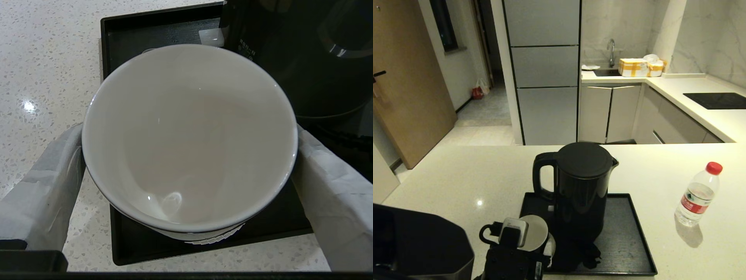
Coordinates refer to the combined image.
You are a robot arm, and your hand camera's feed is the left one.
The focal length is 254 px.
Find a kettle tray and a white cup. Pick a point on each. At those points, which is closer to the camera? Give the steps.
Kettle tray: at (145, 35), depth ~ 28.1 cm
White cup: at (189, 129), depth ~ 14.4 cm
Compare the depths: 14.4 < 28.1
Closer: white cup
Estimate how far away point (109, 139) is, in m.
0.125
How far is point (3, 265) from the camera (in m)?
0.068
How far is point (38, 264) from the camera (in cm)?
6.8
